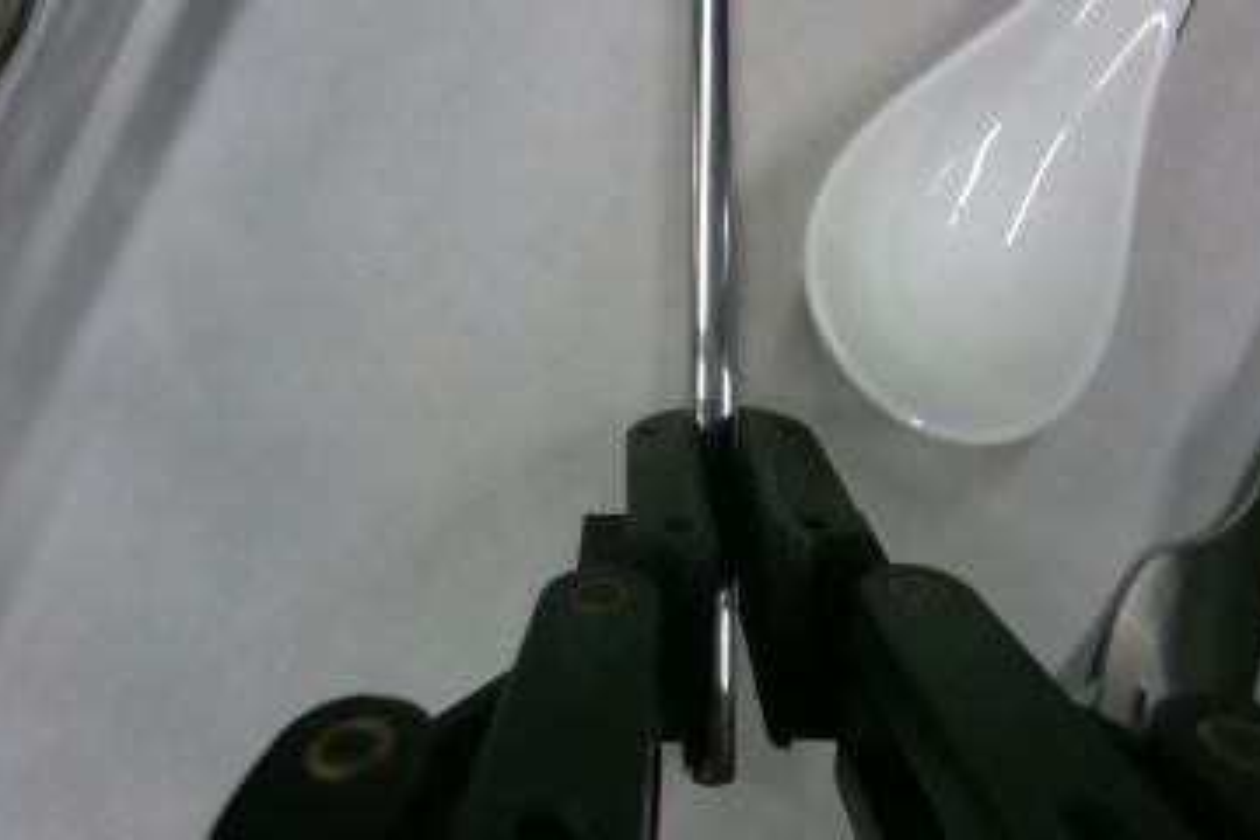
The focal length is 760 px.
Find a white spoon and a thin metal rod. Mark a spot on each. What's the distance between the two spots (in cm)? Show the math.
White spoon: at (967, 236), depth ≈ 10.2 cm
Thin metal rod: at (705, 120), depth ≈ 11.0 cm
Gap across the image ≈ 4.0 cm
Depth gap = 11.0 − 10.2 = 0.8 cm
Straight-line distance = √(gap across the image² + depth gap²) = √(4.0² + 0.8²) = 4.1 cm
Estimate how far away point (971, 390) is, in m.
0.10
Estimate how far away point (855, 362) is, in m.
0.09
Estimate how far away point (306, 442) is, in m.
0.11
